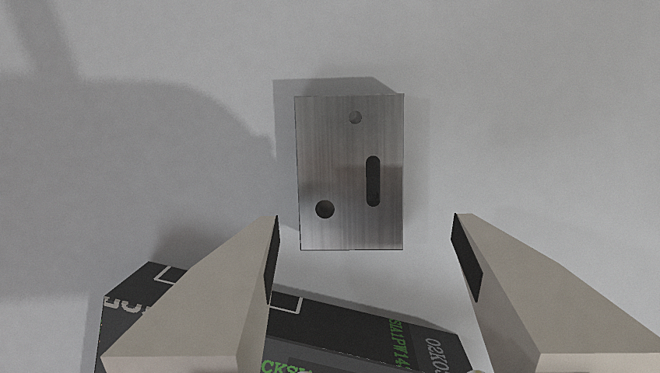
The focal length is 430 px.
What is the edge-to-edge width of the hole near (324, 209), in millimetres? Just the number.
8
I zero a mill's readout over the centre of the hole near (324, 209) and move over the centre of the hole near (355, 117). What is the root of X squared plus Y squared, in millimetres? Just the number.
39
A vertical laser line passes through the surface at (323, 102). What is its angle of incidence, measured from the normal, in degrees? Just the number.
0
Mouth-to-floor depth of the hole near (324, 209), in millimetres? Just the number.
10
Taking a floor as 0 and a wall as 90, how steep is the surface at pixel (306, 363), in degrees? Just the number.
0
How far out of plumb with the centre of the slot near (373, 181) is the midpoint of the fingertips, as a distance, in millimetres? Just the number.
14
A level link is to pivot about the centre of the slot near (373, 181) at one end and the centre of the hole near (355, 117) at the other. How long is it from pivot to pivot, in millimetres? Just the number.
26
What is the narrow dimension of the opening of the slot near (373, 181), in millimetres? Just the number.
6
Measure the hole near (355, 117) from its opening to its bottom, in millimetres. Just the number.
4
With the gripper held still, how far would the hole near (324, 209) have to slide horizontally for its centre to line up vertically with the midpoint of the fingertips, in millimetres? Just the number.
16
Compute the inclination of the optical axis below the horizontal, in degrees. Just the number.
78
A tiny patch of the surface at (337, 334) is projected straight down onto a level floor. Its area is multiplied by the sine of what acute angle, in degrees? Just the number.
0
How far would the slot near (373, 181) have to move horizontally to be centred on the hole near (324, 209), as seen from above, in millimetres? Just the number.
23
